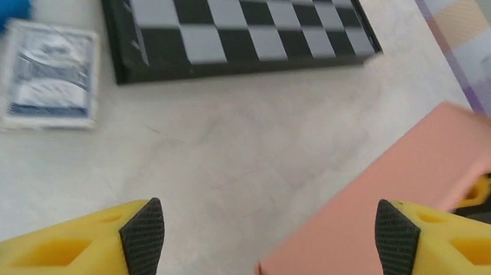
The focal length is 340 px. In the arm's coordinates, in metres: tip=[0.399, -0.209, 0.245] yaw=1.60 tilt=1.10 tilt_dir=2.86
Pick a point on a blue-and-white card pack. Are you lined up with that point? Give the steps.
Blue-and-white card pack: pixel (48, 73)
Where the gripper would land if it went straight down: (118, 273)
Offset right in the image ≈ -0.087 m
Offset up in the image ≈ 0.139 m
Image right, in the arm's axes = (cos(yaw), sin(yaw)) = (cos(1.60), sin(1.60)) = (-0.029, 1.000)
Image up, in the arm's axes = (-sin(yaw), cos(yaw)) = (-1.000, -0.029)
Move = offset right × image right + offset up × image up = -0.087 × (-0.029, 1.000) + 0.139 × (-1.000, -0.029) = (-0.136, -0.091) m
Goal = tip + move = (0.399, -0.209) + (-0.136, -0.091) = (0.263, -0.300) m
Distance to move = √((-0.136)² + (-0.091)²) = 0.164 m
Lined up (within 0.02 m)? 0.164 ≥ 0.02, so no
